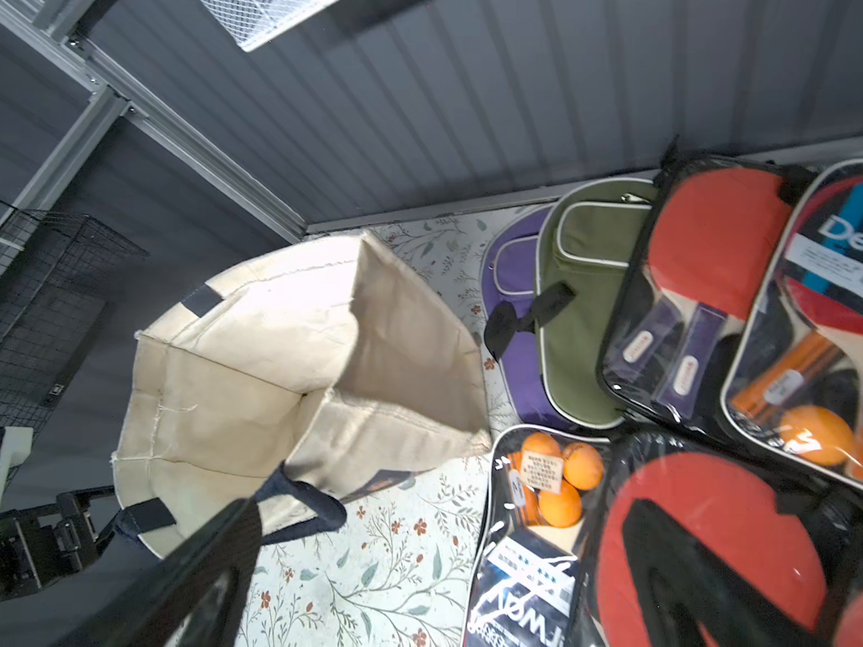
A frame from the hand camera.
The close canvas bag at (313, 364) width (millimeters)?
Around 235 millimeters.
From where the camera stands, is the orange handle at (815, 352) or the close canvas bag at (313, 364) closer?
The orange handle.
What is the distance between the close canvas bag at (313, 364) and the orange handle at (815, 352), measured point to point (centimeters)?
Around 55.2 centimeters.
